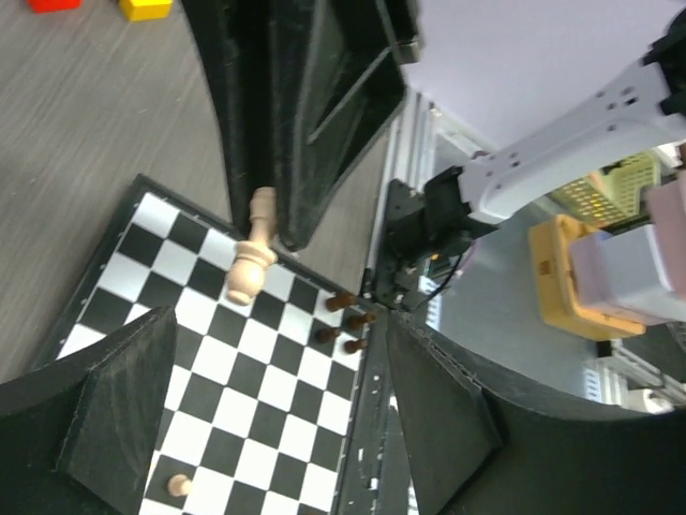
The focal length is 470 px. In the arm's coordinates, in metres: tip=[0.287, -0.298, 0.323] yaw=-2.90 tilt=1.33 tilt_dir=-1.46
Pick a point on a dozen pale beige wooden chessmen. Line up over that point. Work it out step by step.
Dozen pale beige wooden chessmen: at (257, 256)
Spot straight below the gripper: (115, 407)
Offset right in the image: about -0.006 m (measured parallel to the ground, though from here the point appears right of the landing spot)
Offset up in the image: about 0.020 m
Image right, in the arm's axes = (cos(yaw), sin(yaw)) = (cos(-2.90), sin(-2.90)) = (-0.971, -0.239)
Image up, in the arm's axes = (-sin(yaw), cos(yaw)) = (0.239, -0.971)
Move = offset right * image right + offset up * image up = -0.006 * (-0.971, -0.239) + 0.020 * (0.239, -0.971) = (0.011, -0.018) m
Target = tip + move = (0.287, -0.298) + (0.011, -0.018) = (0.298, -0.316) m
Length of the move = sqrt(0.011^2 + (-0.018)^2) = 0.021 m
Already lined up (within 0.02 m)? 0.021 >= 0.02, so no
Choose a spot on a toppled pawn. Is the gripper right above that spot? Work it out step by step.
Toppled pawn: at (178, 483)
Spot straight below the gripper: (115, 407)
Offset right in the image: about 0.054 m
Offset up in the image: about -0.058 m
Image right, in the arm's axes = (cos(yaw), sin(yaw)) = (cos(-2.90), sin(-2.90)) = (-0.971, -0.239)
Image up, in the arm's axes = (-sin(yaw), cos(yaw)) = (0.239, -0.971)
Move = offset right * image right + offset up * image up = 0.054 * (-0.971, -0.239) + (-0.058) * (0.239, -0.971) = (-0.066, 0.043) m
Target = tip + move = (0.287, -0.298) + (-0.066, 0.043) = (0.221, -0.255) m
Length of the move = sqrt((-0.066)^2 + 0.043^2) = 0.079 m
Lined up (within 0.02 m)? 0.079 >= 0.02, so no
